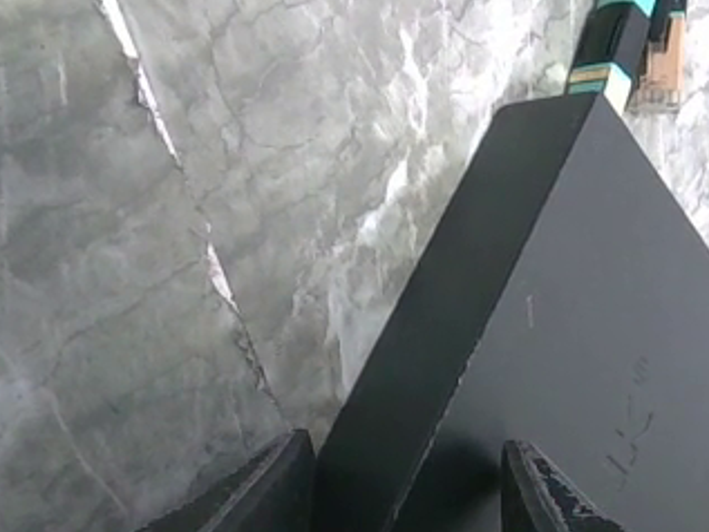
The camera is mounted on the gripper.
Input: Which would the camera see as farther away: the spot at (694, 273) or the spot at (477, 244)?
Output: The spot at (694, 273)
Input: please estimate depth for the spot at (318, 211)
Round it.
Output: 16 centimeters
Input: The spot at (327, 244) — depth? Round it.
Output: 16 centimeters
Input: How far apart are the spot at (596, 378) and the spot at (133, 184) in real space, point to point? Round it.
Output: 9 centimeters
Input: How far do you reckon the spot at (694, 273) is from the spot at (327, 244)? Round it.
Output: 9 centimeters
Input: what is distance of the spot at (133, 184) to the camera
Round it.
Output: 14 centimeters
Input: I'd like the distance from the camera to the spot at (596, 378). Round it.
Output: 17 centimeters
